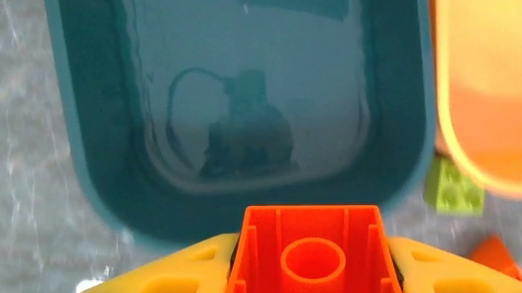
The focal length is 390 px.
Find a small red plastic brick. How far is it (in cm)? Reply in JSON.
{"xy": [312, 280], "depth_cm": 7.2}
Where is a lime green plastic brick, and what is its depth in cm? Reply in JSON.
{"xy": [451, 192], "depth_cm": 24.2}
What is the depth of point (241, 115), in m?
0.236
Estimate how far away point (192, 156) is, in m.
0.233
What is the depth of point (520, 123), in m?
0.265
